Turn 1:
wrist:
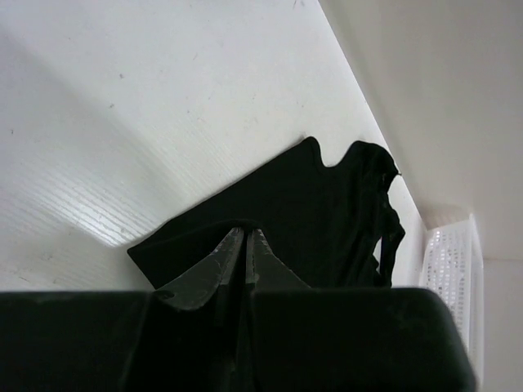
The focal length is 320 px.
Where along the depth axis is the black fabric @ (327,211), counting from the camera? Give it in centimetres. Roughly 42.2 centimetres.
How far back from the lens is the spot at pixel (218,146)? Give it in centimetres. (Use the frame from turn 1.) Around 29.2 centimetres.
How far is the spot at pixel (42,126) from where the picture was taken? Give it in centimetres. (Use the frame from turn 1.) I'd estimate 18.7 centimetres.
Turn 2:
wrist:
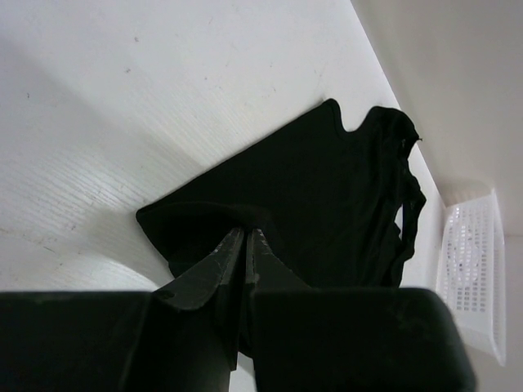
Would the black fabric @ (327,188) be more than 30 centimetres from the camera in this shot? yes
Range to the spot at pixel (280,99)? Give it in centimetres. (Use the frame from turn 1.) Approximately 37.0 centimetres.
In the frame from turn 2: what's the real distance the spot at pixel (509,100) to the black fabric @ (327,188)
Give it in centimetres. approx 43.2 centimetres
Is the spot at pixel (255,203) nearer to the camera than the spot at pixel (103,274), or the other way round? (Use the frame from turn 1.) The spot at pixel (103,274) is nearer the lens.
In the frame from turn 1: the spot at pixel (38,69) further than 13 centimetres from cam yes
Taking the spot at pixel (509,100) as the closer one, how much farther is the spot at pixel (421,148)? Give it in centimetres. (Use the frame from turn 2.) By about 16.2 centimetres.
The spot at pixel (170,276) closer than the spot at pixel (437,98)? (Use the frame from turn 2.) yes
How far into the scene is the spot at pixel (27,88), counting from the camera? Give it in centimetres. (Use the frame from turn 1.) Approximately 18.2 centimetres.
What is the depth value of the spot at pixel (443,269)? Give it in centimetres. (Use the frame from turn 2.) 71.2 centimetres or so.
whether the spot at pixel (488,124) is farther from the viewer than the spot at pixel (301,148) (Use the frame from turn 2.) yes
